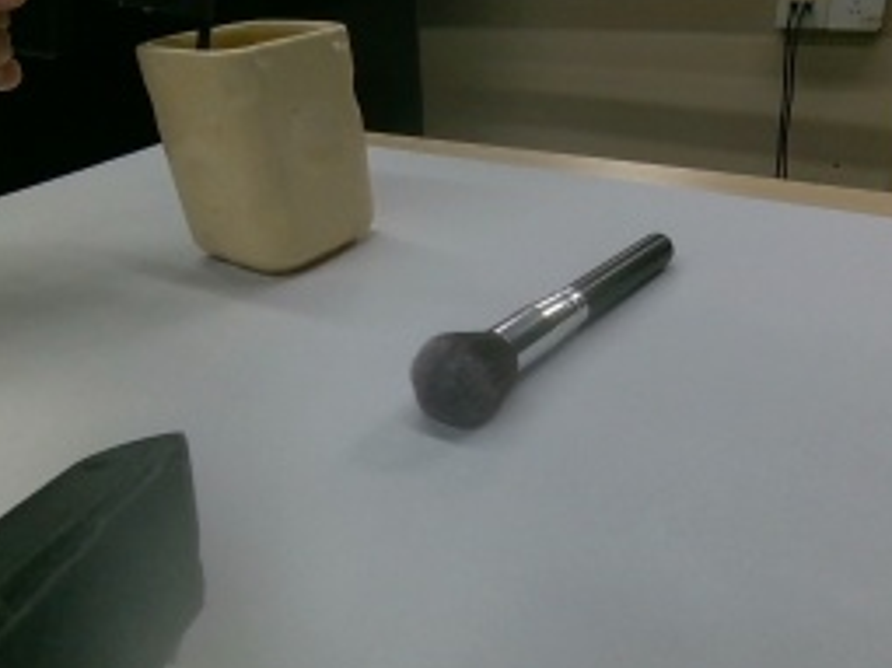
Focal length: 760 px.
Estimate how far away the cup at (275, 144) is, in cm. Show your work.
Actual span ≈ 9.8 cm
Edge pixels: (168, 165), (360, 129)
Span in the image = √((360 − 168)² + (165 − 129)²) = 195 px
Depth = focal length × actual span ÷ span in the image = 760 × 9.8 ÷ 195 = 38.2 cm
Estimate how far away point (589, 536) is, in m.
0.221
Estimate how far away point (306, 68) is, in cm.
35.3
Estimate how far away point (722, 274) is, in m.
0.357
